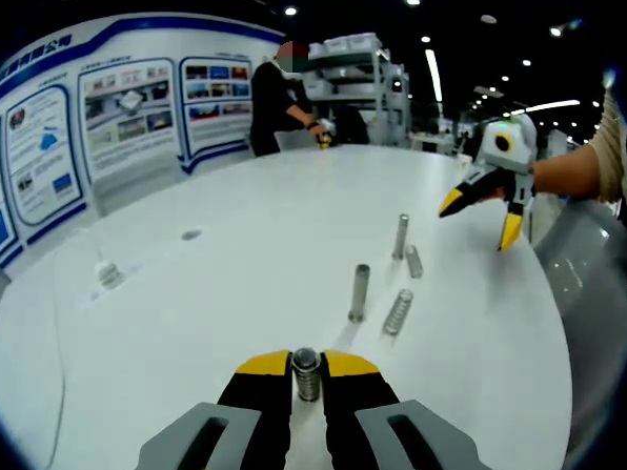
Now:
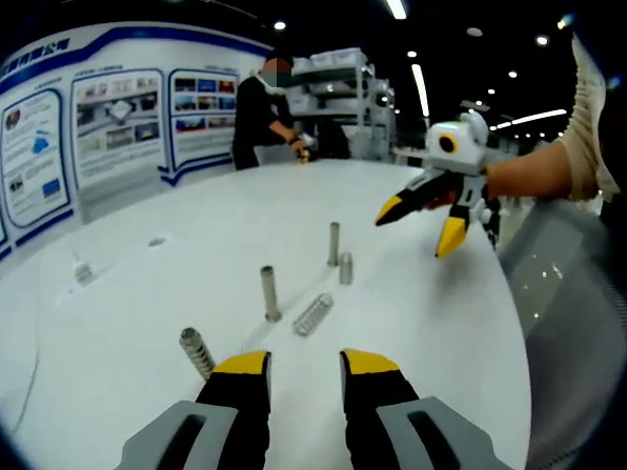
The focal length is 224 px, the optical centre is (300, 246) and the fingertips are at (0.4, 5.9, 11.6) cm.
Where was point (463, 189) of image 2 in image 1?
[516, 187]
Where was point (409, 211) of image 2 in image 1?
[466, 205]
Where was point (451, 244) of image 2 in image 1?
[511, 239]
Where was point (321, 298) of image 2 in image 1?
[402, 294]
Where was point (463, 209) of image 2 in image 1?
[518, 207]
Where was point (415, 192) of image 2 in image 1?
[472, 187]
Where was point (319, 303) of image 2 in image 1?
[401, 300]
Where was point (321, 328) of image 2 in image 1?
[407, 326]
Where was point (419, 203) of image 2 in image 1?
[475, 197]
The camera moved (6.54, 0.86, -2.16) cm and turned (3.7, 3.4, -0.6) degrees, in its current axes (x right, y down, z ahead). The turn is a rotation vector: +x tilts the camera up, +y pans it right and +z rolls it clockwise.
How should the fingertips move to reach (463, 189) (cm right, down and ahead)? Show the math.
Match in image 1: (516, 187)
Lens distortion: too large to triangulate
Depth by eye ≈ 22.4 cm
Right of the camera ≈ 20.8 cm
Down from the camera ≈ -7.3 cm
Offset = (right, down, depth) - fingertips = (20.8, -7.3, 22.4) - (0.4, 5.9, 11.6) = (20.4, -13.2, 10.8) cm
Would closing now pinch that exact spot? no
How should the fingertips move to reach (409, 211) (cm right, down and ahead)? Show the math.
Match in image 1: (466, 205)
Lens distortion: too large to triangulate
Depth by eye ≈ 27.0 cm
Right of the camera ≈ 14.5 cm
Down from the camera ≈ -4.6 cm
Offset = (right, down, depth) - fingertips = (14.5, -4.6, 27.0) - (0.4, 5.9, 11.6) = (14.1, -10.5, 15.4) cm
Would closing now pinch that exact spot? no
